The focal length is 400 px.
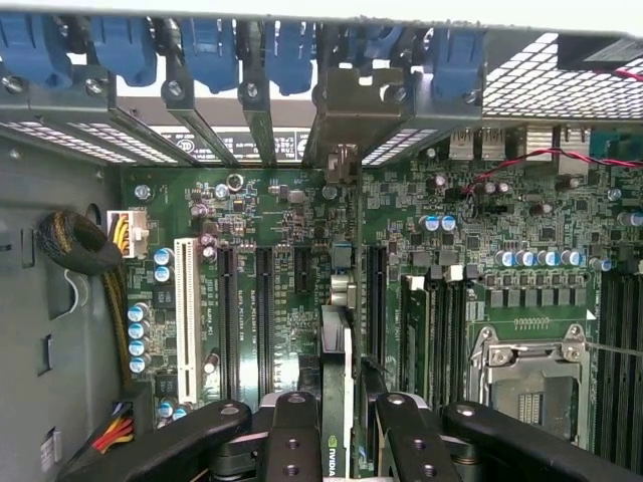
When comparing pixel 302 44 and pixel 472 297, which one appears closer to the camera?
pixel 302 44

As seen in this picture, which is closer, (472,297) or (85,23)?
(85,23)

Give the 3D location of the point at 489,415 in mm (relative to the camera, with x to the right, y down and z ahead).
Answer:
(42, 43, 99)

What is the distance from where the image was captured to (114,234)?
183 mm

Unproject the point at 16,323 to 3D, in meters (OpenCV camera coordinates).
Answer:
(-0.108, 0.028, 0.139)

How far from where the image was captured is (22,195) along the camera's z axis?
142 millimetres

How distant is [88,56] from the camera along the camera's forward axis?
10.1 cm

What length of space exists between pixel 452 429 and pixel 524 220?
6.71 inches

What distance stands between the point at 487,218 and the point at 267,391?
16.0cm

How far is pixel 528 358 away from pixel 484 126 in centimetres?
13.8

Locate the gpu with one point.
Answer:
(338,402)

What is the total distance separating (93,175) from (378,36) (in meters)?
0.16

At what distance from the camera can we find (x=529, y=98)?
160 millimetres

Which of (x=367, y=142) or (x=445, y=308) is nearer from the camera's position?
(x=367, y=142)

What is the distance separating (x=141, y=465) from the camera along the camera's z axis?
0.246 feet

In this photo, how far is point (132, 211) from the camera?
0.629ft

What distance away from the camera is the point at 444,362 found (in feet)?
0.75

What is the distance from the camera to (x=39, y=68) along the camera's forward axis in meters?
0.09
